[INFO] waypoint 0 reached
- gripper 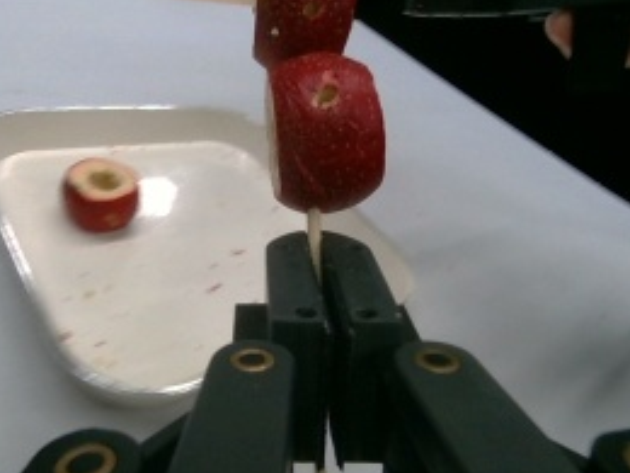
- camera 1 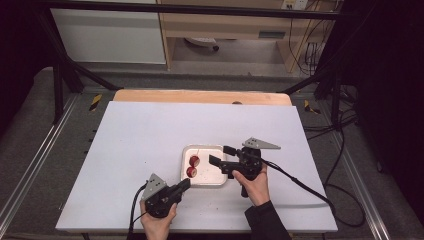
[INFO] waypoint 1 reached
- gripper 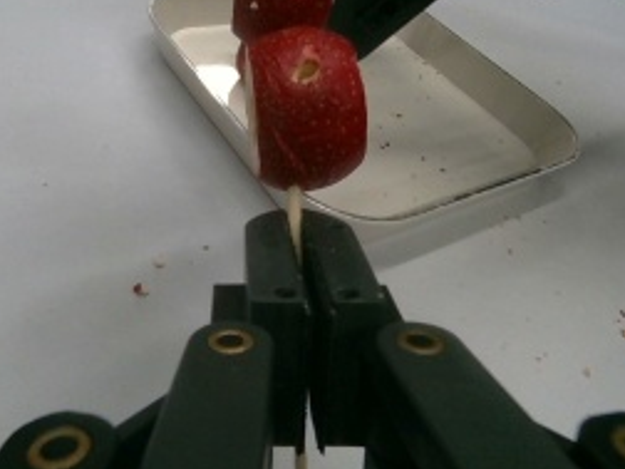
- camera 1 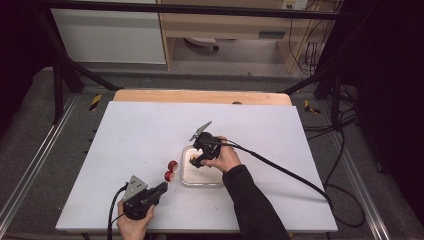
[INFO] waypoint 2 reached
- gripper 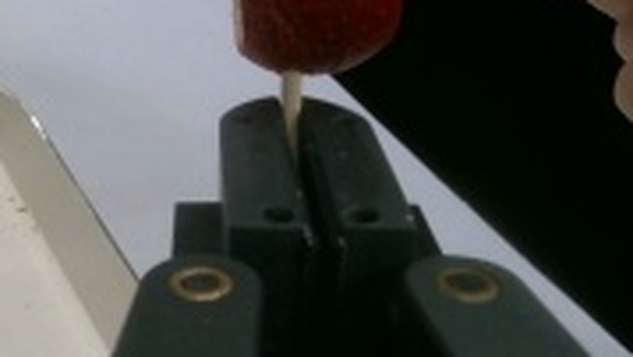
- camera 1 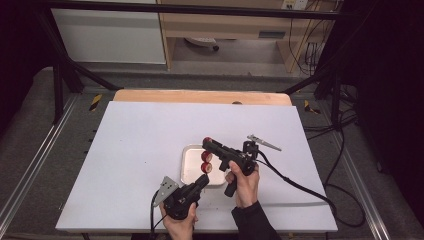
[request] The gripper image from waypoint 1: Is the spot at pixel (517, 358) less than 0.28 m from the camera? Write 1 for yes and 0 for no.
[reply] 1
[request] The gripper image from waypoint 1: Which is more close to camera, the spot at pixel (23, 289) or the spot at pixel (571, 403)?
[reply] The spot at pixel (23, 289)
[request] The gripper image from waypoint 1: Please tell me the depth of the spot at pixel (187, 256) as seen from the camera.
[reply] 0.16 m
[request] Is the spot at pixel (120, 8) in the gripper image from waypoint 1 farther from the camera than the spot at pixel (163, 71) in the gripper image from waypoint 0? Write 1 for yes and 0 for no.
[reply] 0
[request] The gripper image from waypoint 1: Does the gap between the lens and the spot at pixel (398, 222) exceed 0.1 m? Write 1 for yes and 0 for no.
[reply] 1
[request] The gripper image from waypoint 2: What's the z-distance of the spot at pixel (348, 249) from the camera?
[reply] 0.08 m
